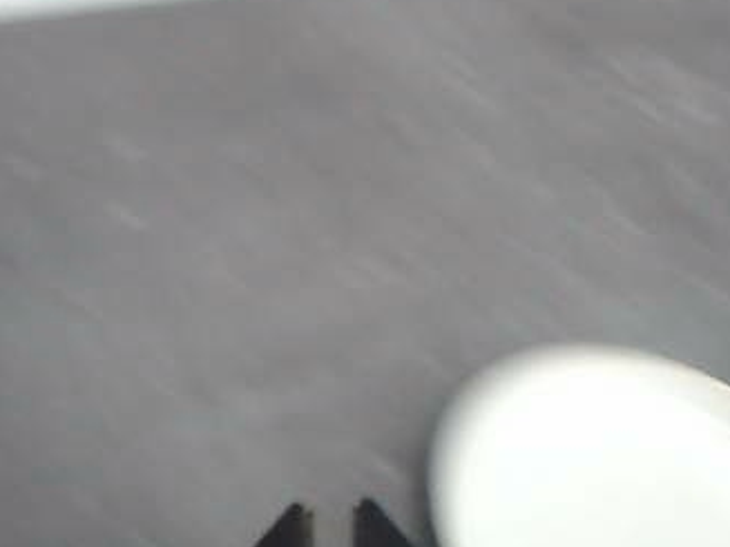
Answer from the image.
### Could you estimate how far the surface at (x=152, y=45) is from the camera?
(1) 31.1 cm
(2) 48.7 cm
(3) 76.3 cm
3

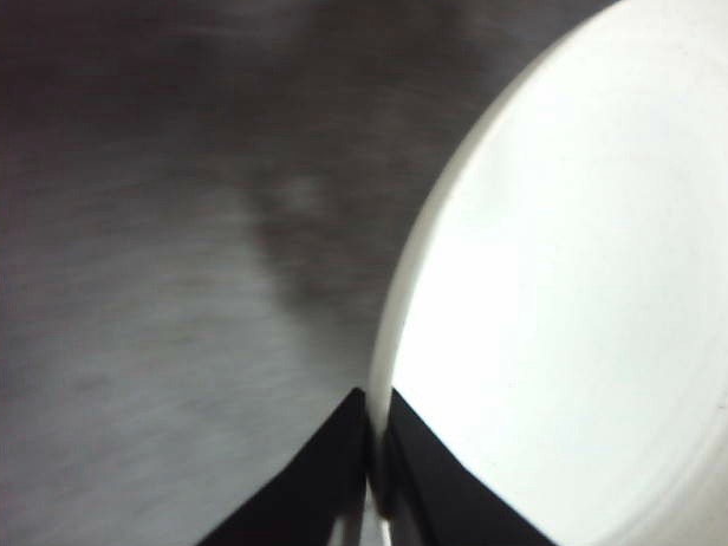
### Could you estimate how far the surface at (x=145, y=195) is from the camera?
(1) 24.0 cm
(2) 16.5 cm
2

